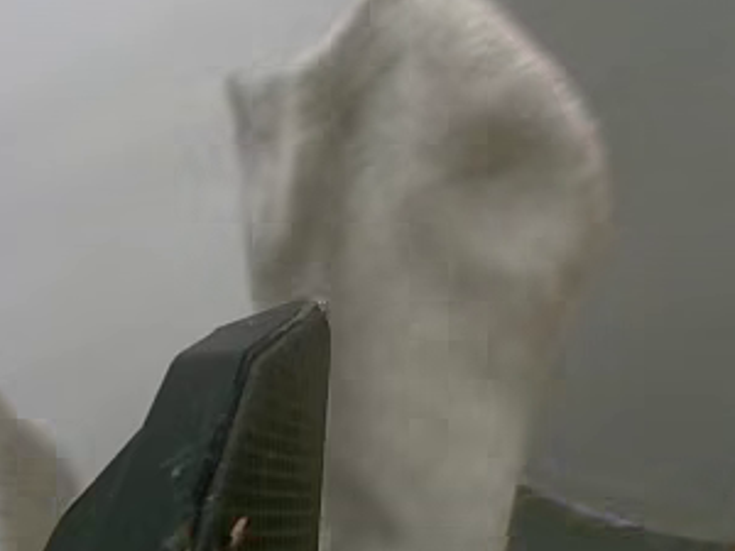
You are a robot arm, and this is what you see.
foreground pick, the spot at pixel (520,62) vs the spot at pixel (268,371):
spot at pixel (268,371)
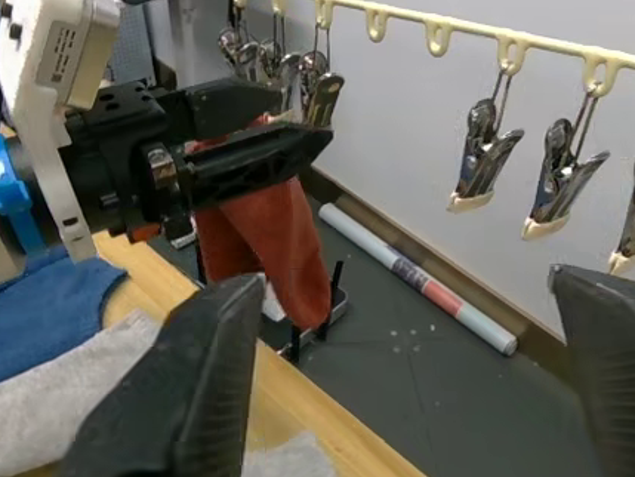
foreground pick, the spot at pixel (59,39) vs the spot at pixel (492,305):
spot at pixel (59,39)
